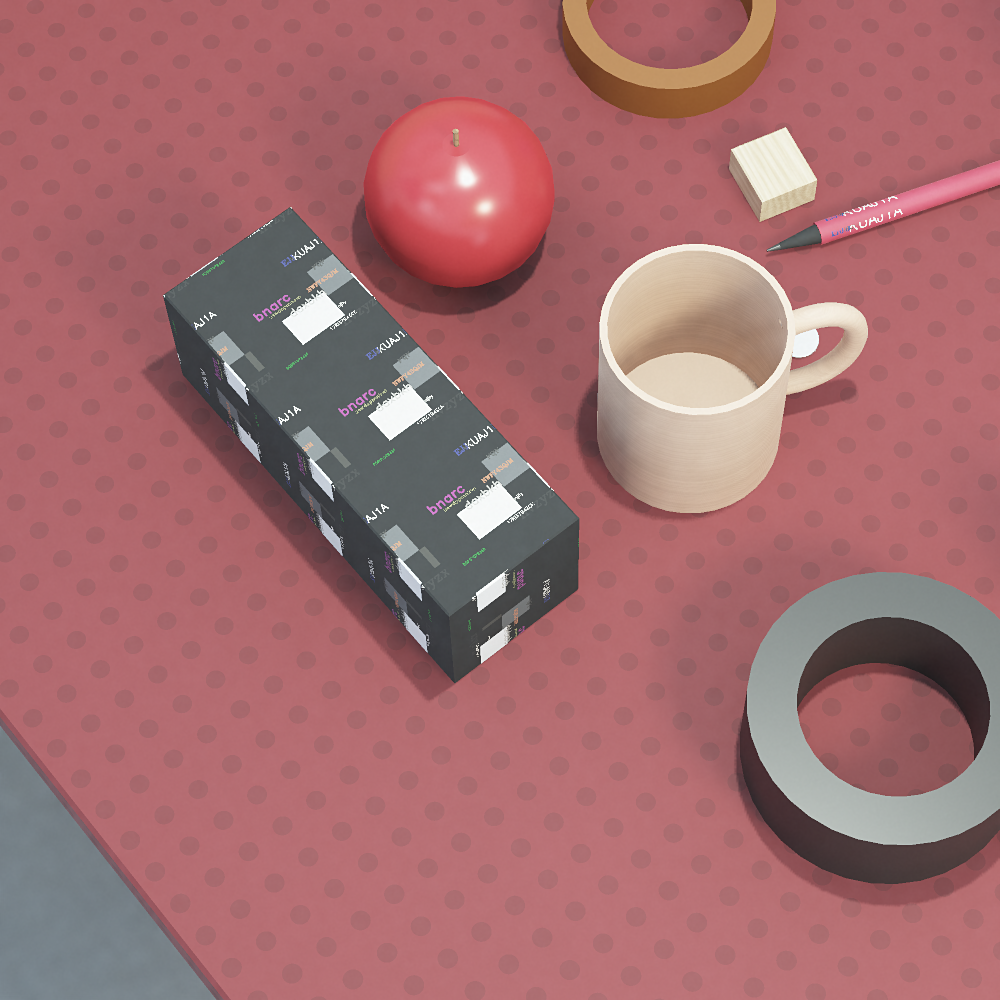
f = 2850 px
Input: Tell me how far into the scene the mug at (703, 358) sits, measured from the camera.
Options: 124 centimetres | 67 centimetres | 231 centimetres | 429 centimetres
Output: 124 centimetres
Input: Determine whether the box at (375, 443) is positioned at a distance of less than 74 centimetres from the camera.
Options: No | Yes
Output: No
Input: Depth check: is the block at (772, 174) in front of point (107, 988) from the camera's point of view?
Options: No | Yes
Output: Yes
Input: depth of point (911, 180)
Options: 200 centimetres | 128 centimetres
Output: 128 centimetres
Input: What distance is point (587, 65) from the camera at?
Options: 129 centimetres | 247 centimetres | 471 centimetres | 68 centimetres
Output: 129 centimetres
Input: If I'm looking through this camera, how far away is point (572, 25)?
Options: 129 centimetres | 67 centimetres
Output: 129 centimetres
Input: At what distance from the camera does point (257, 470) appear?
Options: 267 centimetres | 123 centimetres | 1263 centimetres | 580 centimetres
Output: 123 centimetres
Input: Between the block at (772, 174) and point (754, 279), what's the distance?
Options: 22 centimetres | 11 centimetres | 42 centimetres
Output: 11 centimetres
